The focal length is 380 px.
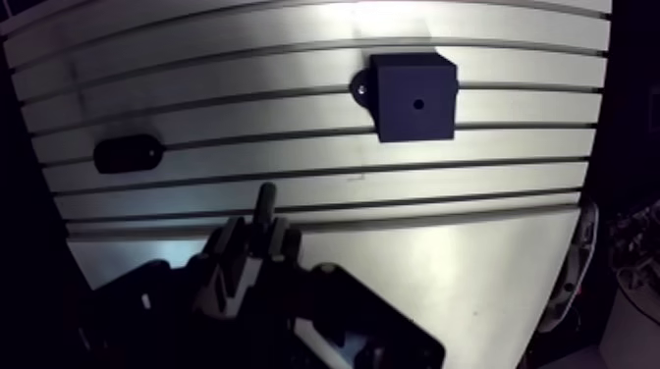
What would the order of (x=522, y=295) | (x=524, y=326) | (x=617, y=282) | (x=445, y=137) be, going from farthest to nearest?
(x=617, y=282) > (x=524, y=326) > (x=522, y=295) > (x=445, y=137)

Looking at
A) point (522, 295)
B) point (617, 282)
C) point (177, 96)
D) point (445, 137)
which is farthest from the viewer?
point (617, 282)

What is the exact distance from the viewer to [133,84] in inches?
15.31

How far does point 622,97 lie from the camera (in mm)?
1302

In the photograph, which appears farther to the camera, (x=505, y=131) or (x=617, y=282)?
(x=617, y=282)

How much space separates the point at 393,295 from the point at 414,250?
91 mm

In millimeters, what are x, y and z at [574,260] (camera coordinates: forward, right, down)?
(510, 404, 107)

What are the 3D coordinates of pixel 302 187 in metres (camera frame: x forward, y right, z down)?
(0.461, -0.028, -0.008)

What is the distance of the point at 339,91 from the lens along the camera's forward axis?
15.86 inches

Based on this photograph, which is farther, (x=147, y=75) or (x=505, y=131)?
(x=505, y=131)

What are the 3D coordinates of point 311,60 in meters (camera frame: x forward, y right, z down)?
(0.381, -0.015, -0.142)

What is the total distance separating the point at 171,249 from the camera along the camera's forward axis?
0.498 meters

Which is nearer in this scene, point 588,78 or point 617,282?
point 588,78

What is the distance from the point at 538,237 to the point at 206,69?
1.636 ft

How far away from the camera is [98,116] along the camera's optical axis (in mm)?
407

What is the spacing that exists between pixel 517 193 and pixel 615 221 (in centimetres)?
170.9

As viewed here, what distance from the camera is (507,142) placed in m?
0.426

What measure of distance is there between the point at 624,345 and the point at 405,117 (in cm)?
261.6

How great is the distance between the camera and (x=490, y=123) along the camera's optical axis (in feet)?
1.373

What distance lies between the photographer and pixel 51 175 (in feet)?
1.477

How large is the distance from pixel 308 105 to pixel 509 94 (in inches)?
9.26

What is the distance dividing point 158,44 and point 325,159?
0.237 metres

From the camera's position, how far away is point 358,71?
386 millimetres
